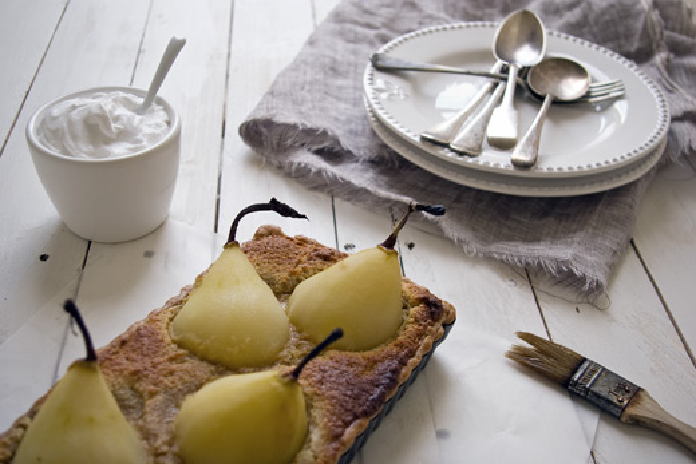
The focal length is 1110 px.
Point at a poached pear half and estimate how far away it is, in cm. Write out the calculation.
Position in the image: (234, 308)
Edge pixels: (220, 363), (261, 203)
Size in the image = √((261 - 220)² + (363 - 203)²) = 165 px
Physical size ≈ 8.7 cm
Depth = focal length · physical size / size in the image = 1110 · 8.7 / 165 = 58.5 cm
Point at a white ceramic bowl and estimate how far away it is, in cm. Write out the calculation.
Position in the image: (110, 181)
Edge pixels: (39, 175), (174, 185)
Size in the image = √((174 - 39)² + (185 - 175)²) = 135 px
Physical size ≈ 8.5 cm
Depth = focal length · physical size / size in the image = 1110 · 8.5 / 135 = 69.9 cm
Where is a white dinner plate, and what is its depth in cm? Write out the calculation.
Position in the image: (561, 127)
Edge pixels: (366, 76), (665, 130)
Size in the image = √((665 - 366)² + (130 - 76)²) = 304 px
Physical size ≈ 22.8 cm
Depth = focal length · physical size / size in the image = 1110 · 22.8 / 304 = 83.2 cm
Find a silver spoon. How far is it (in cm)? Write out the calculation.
Position in the image: (517, 55)
Edge pixels: (498, 147), (526, 10)
Size in the image = √((526 - 498)² + (147 - 10)²) = 140 px
Physical size ≈ 11.2 cm
Depth = focal length · physical size / size in the image = 1110 · 11.2 / 140 = 88.8 cm
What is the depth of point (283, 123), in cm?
81.8
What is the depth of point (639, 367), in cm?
67.6
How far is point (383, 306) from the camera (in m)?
0.602
